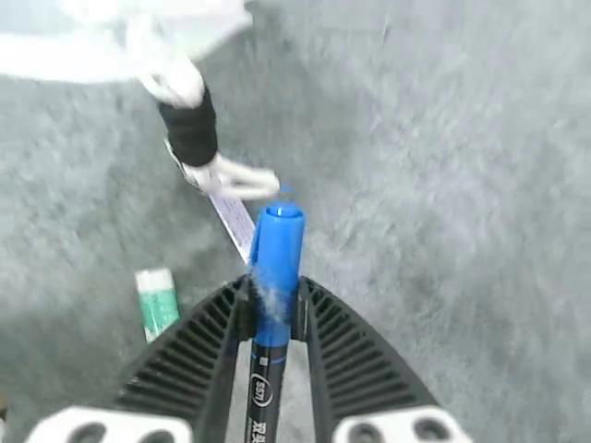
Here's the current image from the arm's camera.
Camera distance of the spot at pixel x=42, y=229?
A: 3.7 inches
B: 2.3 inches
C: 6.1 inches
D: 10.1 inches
D

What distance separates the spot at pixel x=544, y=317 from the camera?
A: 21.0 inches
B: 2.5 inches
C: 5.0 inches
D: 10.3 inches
D

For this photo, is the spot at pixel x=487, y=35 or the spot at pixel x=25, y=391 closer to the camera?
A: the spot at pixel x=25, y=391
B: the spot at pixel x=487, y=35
A

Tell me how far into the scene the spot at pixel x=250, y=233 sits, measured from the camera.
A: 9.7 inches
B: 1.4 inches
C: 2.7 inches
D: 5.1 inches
A

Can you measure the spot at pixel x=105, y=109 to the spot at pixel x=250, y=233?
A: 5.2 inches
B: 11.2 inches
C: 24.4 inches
A

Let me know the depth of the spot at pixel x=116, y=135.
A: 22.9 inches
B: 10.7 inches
B

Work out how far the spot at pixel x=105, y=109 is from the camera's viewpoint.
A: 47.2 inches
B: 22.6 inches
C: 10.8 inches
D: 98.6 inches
C

